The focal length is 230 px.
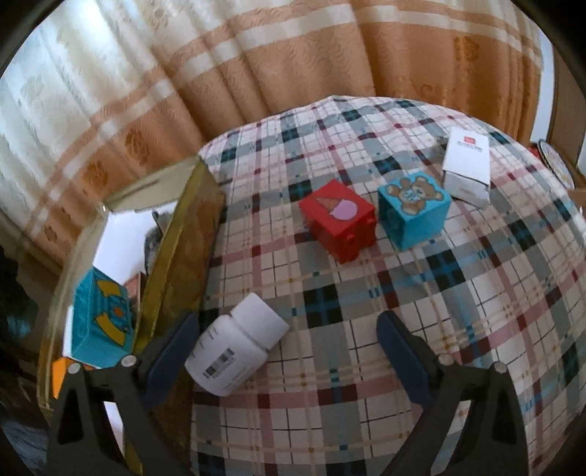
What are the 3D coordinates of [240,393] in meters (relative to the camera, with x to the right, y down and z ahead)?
(-0.028, 0.086, 0.113)

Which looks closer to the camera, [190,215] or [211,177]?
[190,215]

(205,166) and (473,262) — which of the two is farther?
(205,166)

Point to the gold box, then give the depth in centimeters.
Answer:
(183, 248), 14.3 centimeters

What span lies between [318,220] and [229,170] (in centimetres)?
16.9

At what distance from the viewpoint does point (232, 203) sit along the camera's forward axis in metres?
0.213

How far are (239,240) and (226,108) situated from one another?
286 mm

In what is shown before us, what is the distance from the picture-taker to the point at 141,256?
199 mm

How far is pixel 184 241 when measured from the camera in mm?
144

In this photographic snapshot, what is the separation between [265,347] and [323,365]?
1.34 inches

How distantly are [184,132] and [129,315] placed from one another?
13.71 inches

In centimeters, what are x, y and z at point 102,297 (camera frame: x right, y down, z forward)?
(-12.3, 3.1, 10.9)

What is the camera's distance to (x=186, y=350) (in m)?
0.089

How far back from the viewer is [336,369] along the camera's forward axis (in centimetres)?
10.7

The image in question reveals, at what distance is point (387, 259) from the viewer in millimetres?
132

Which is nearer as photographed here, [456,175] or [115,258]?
[456,175]

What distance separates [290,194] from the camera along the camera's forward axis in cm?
19.2

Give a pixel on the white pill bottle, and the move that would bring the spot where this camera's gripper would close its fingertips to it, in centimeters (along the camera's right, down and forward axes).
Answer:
(238, 348), offset (-2.3, 1.2, -3.2)

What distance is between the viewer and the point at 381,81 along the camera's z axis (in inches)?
11.70
